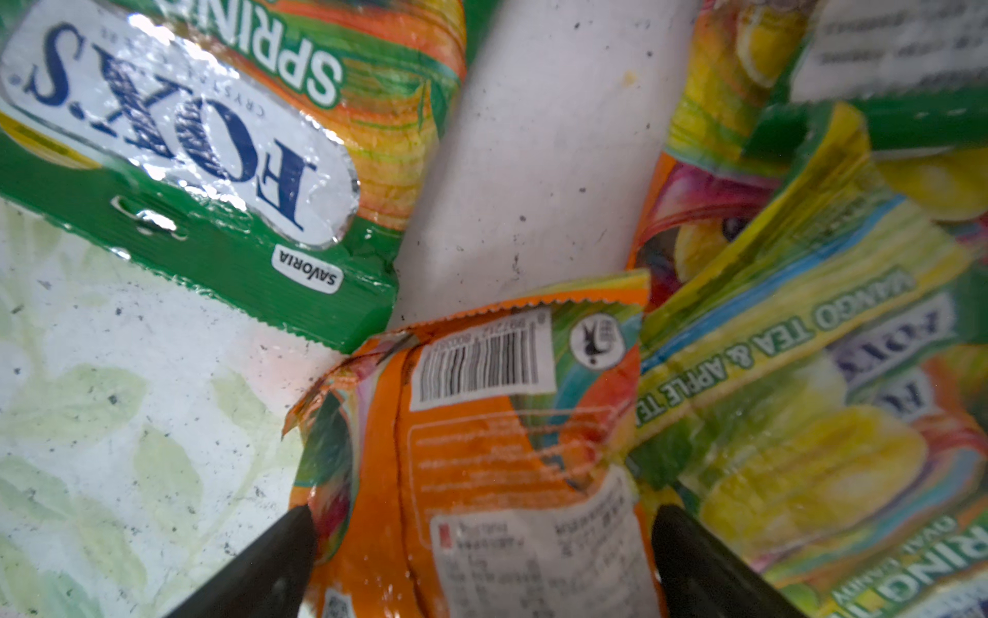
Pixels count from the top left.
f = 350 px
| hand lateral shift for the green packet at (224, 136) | Left 6.7 centimeters |
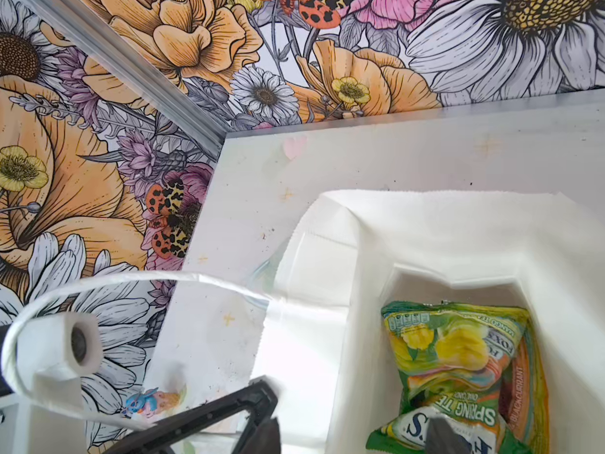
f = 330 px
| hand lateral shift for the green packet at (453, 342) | Right 8.9 centimeters |
